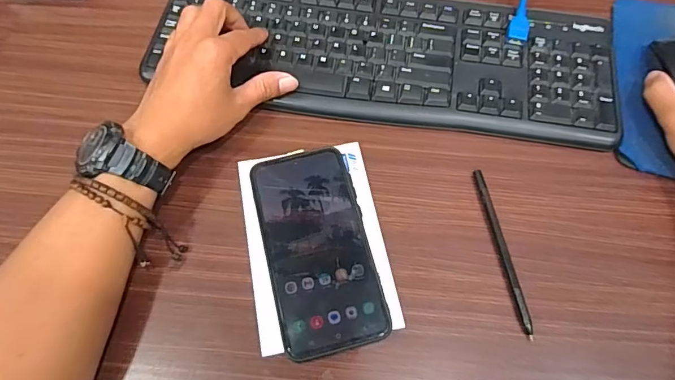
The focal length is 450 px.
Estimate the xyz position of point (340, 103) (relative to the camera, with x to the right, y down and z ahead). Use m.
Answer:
(0.002, -0.078, 0.408)

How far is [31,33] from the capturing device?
46.2 centimetres

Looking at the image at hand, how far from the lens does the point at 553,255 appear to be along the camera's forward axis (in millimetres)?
363

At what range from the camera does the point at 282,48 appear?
1.400ft

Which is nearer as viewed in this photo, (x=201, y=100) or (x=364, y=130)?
(x=201, y=100)

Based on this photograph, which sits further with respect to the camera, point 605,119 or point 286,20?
point 286,20

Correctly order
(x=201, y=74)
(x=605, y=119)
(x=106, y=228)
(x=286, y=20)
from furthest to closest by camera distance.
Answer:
(x=286, y=20), (x=605, y=119), (x=201, y=74), (x=106, y=228)

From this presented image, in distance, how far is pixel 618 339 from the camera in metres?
0.34

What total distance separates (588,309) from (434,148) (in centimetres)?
17.7

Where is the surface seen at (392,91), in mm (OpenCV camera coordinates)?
(50, -89, 406)

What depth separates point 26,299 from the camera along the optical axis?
0.908 feet

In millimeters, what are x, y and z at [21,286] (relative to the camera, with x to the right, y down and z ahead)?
(-197, 60, 279)

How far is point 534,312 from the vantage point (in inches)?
13.52

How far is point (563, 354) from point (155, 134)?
1.126ft

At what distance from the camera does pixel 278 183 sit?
1.214 ft

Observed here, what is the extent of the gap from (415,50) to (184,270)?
0.29 metres

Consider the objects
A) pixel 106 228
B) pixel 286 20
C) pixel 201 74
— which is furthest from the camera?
pixel 286 20

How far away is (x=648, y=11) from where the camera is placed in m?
0.47

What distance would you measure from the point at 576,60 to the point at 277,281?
0.34m

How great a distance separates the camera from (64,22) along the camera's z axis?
1.527ft

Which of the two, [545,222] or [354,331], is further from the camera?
[545,222]

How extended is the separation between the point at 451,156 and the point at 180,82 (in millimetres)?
234

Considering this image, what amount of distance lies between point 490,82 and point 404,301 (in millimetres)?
214
